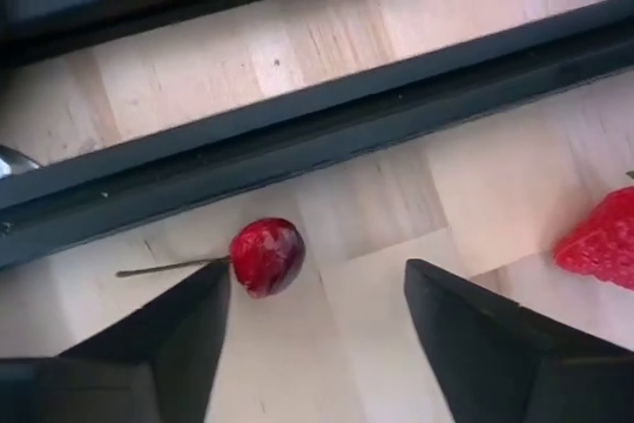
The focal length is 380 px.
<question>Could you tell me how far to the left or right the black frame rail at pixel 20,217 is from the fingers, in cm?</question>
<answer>Left 7.8 centimetres.</answer>
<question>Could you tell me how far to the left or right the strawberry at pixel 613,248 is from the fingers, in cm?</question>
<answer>Right 8.1 centimetres.</answer>
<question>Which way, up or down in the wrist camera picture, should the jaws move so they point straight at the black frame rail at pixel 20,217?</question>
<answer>Up.</answer>
